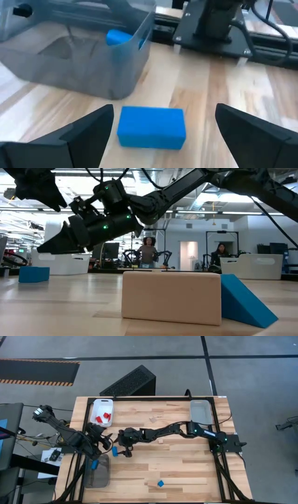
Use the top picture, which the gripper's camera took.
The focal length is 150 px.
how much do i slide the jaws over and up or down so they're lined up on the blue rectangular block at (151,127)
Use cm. left by 1.0 centimeters; down by 2.7 centimeters
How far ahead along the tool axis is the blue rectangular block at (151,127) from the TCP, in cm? roughly 1.7 centimeters
